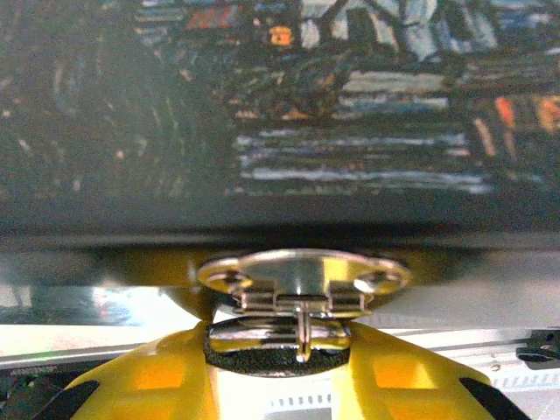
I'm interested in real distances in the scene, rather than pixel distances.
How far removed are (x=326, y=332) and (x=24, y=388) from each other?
0.407 metres

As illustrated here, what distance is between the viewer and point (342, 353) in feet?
0.250

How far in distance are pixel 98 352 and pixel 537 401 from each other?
508mm

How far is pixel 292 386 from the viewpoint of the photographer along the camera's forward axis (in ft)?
1.266

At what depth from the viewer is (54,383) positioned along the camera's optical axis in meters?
0.349

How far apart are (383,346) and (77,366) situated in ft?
1.265

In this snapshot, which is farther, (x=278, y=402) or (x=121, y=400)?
(x=278, y=402)

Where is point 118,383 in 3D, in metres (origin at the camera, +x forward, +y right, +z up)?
(0.062, -0.029, -0.031)

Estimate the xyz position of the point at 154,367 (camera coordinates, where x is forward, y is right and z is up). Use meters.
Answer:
(0.070, -0.025, -0.032)

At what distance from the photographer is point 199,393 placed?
6.1cm

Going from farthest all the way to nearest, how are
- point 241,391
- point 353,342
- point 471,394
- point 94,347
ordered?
point 241,391 → point 94,347 → point 353,342 → point 471,394

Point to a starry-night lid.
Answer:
(262,105)

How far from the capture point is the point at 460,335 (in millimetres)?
339

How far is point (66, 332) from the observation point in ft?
1.091

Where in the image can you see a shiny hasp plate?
(302, 273)

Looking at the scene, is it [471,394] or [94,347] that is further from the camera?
[94,347]

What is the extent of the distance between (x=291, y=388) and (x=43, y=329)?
26.5 centimetres

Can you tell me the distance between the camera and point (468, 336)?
0.340m

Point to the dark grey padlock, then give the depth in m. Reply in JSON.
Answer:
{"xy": [262, 357], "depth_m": 0.079}

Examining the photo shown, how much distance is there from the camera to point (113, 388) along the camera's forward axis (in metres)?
0.060
